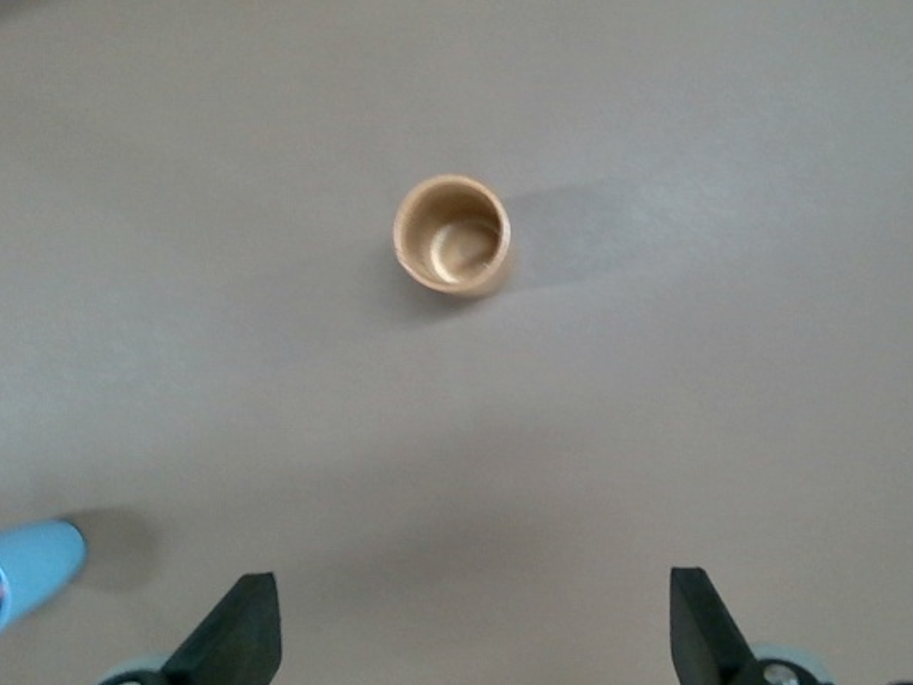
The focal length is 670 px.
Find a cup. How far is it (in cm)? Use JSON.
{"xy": [33, 559], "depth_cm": 54.5}
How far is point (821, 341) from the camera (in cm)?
57.4
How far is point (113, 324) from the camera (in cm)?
60.4
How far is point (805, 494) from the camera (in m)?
0.581
